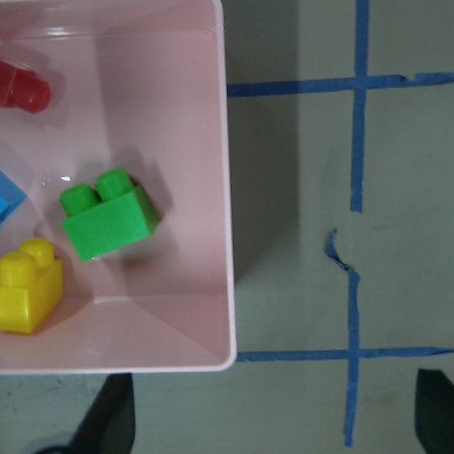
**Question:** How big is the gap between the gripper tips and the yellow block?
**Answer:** It's 26.2 centimeters.

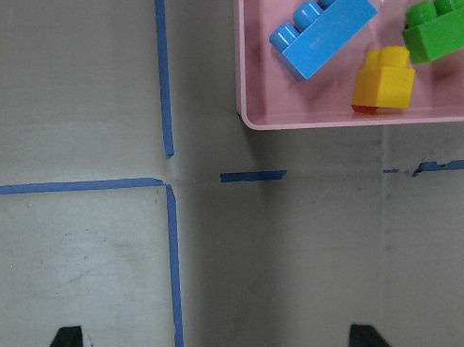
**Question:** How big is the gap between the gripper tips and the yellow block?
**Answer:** It's 33.7 centimeters.

